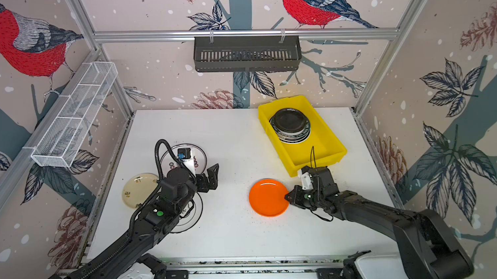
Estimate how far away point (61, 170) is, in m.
0.80
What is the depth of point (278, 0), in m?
0.90
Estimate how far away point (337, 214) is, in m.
0.66
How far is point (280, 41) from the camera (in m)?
0.96
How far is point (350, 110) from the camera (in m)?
1.26
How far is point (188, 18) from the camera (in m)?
0.94
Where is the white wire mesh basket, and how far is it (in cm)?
(64, 134), 74.3 cm
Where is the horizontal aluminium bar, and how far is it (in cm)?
(394, 35), 96.1 cm
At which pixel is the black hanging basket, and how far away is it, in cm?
(213, 53), 97.2 cm
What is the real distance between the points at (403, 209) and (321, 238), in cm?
39.0
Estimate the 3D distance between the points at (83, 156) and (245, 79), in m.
0.77
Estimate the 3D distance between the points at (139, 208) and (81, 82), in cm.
53.3
